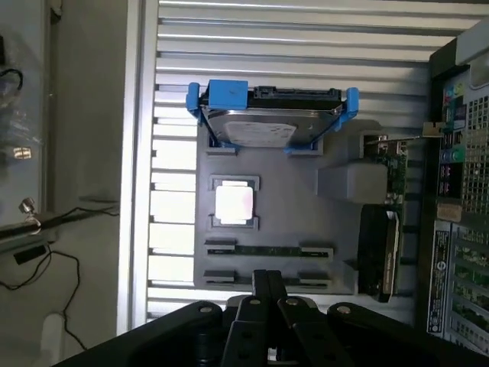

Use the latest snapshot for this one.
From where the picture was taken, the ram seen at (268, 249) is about 355 millimeters away.
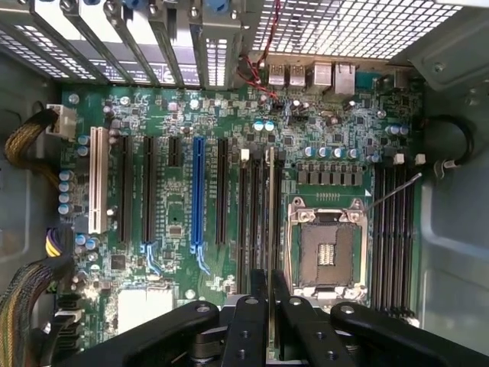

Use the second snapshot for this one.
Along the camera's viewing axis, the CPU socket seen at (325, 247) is 270 millimeters out.
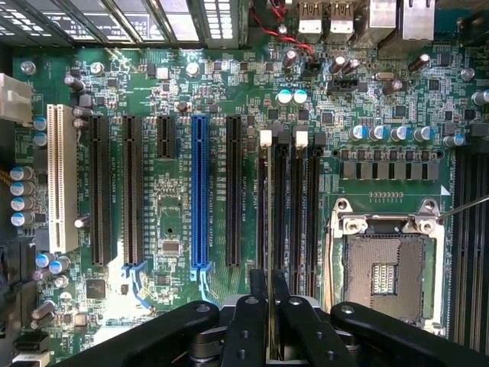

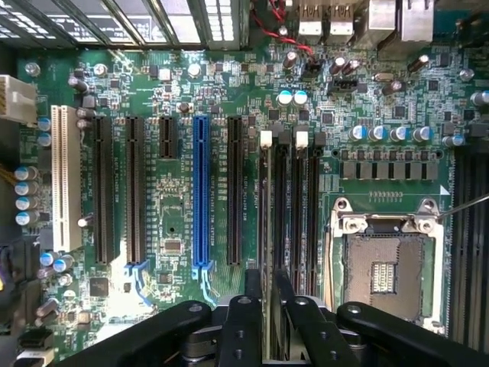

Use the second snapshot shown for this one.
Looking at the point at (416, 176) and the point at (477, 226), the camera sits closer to the point at (477, 226).
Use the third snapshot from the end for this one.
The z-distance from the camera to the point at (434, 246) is 265 millimeters.
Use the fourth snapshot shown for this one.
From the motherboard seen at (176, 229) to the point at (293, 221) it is 74 millimeters.
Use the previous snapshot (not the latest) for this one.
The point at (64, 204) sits 171 millimeters from the camera.
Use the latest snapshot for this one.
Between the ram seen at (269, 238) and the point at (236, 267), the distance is 29 millimeters.
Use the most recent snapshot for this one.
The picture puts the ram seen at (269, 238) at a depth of 187 millimeters.
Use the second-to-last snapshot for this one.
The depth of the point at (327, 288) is 189 millimeters.
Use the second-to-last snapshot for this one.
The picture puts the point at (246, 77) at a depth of 184 millimeters.
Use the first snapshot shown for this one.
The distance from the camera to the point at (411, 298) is 359 millimeters.
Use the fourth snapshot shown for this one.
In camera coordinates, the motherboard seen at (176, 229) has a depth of 190 millimeters.
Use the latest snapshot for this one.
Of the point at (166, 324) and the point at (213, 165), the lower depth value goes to the point at (166, 324).
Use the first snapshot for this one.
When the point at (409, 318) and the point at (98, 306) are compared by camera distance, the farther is the point at (98, 306).
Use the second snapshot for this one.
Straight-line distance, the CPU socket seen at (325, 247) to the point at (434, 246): 97 millimeters.
